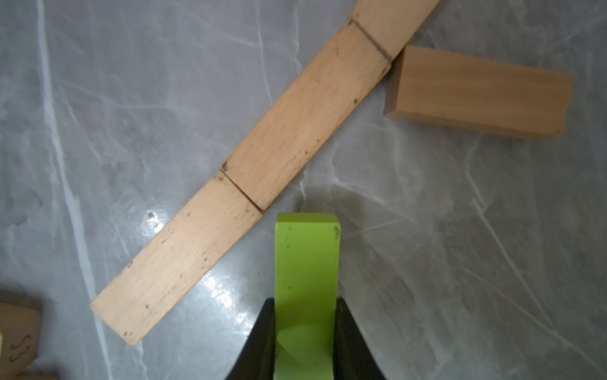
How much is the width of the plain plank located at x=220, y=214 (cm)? 2.4
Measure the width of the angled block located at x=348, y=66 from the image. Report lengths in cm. 2.4
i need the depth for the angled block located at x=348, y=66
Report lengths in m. 0.084
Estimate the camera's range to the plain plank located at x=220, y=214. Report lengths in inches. 3.4
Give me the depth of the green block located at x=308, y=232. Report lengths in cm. 8.0
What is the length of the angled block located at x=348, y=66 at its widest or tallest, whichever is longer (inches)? 2.9
